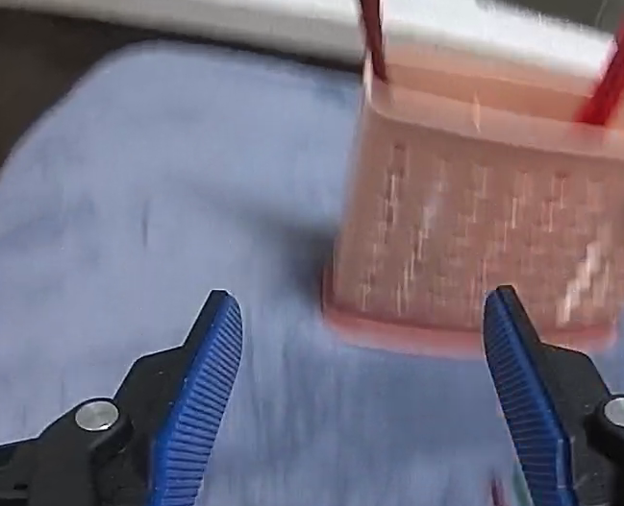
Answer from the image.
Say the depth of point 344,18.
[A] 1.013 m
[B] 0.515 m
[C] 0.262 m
B

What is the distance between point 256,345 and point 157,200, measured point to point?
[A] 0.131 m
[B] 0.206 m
A

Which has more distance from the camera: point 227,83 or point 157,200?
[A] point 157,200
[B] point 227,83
B

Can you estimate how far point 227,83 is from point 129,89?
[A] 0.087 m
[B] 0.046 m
A

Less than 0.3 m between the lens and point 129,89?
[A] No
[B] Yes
A

